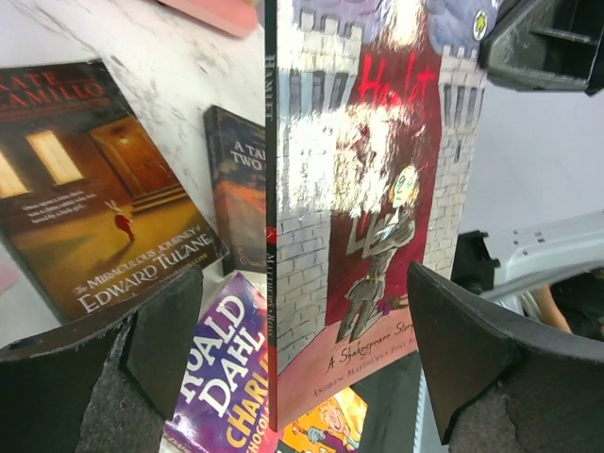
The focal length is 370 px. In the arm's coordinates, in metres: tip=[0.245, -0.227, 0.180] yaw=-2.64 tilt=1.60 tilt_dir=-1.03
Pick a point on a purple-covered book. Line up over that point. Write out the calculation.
Purple-covered book: pixel (221, 414)
Spot straight below the gripper: (299, 276)
Error right in the picture ≈ 0.066 m, ignoring height (the point only appears left of the landing spot because of the viewpoint)
Error up in the picture ≈ -0.009 m
Picture right, in the arm's axes = (cos(yaw), sin(yaw)) = (cos(-2.64), sin(-2.64)) = (-0.877, -0.481)
Picture up, in the arm's axes = (-sin(yaw), cos(yaw)) = (0.481, -0.877)
Move = error right × picture right + error up × picture up = 0.066 × (-0.877, -0.481) + (-0.009) × (0.481, -0.877) = (-0.062, -0.024) m
Target = tip + move = (0.245, -0.227) + (-0.062, -0.024) = (0.183, -0.251) m
Distance to move = √((-0.062)² + (-0.024)²) = 0.066 m
Lined up before moving (within 0.02 m)? 0.066 ≥ 0.02, so no
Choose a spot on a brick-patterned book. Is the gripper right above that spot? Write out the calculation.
Brick-patterned book: pixel (376, 80)
Spot straight below the gripper: (299, 276)
Error right in the picture ≈ -0.015 m, ignoring height (the point only appears right of the landing spot because of the viewpoint)
Error up in the picture ≈ 0.056 m
Picture right, in the arm's axes = (cos(yaw), sin(yaw)) = (cos(-2.64), sin(-2.64)) = (-0.877, -0.481)
Picture up, in the arm's axes = (-sin(yaw), cos(yaw)) = (0.481, -0.877)
Move = error right × picture right + error up × picture up = -0.015 × (-0.877, -0.481) + 0.056 × (0.481, -0.877) = (0.040, -0.042) m
Target = tip + move = (0.245, -0.227) + (0.040, -0.042) = (0.285, -0.269) m
Distance to move = √(0.040² + (-0.042)²) = 0.058 m
Lined up (within 0.02 m)? 0.058 ≥ 0.02, so no
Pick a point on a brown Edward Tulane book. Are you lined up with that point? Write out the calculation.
Brown Edward Tulane book: pixel (99, 221)
Spot straight below the gripper: (299, 276)
Error right in the picture ≈ -0.063 m
Error up in the picture ≈ 0.091 m
Picture right, in the arm's axes = (cos(yaw), sin(yaw)) = (cos(-2.64), sin(-2.64)) = (-0.877, -0.481)
Picture up, in the arm's axes = (-sin(yaw), cos(yaw)) = (0.481, -0.877)
Move = error right × picture right + error up × picture up = -0.063 × (-0.877, -0.481) + 0.091 × (0.481, -0.877) = (0.099, -0.050) m
Target = tip + move = (0.245, -0.227) + (0.099, -0.050) = (0.344, -0.277) m
Distance to move = √(0.099² + (-0.050)²) = 0.111 m
Lined up (within 0.02 m)? 0.111 ≥ 0.02, so no
